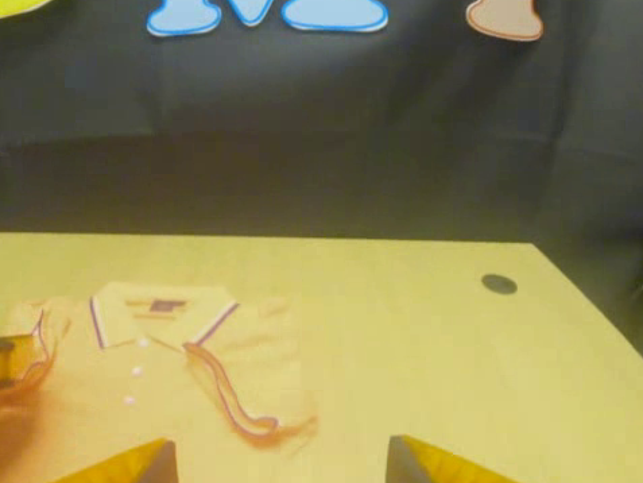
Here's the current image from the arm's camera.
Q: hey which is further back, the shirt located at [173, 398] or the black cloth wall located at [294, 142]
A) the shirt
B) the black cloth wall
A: B
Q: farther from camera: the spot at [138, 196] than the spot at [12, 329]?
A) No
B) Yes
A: B
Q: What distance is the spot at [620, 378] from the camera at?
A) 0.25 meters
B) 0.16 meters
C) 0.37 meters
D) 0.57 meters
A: C
